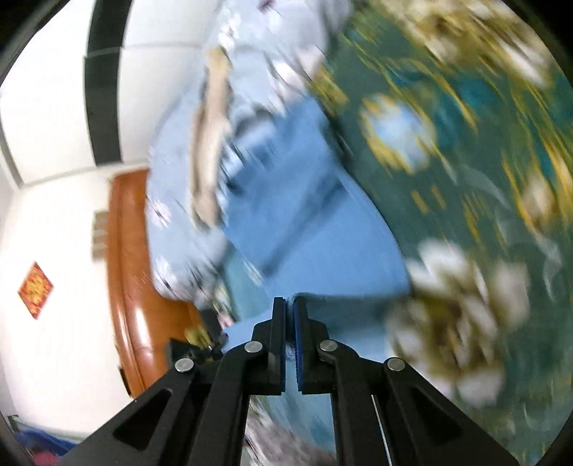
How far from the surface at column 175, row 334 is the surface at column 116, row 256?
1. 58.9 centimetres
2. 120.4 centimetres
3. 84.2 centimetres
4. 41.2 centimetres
1

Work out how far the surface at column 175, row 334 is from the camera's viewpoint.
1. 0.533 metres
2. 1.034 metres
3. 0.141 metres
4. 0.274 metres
2

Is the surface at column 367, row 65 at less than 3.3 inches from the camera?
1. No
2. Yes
1

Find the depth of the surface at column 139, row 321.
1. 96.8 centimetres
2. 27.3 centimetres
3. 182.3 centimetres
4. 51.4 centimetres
1

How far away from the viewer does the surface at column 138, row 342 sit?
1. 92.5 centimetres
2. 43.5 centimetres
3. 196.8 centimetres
1

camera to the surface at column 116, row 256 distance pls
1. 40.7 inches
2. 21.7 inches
1

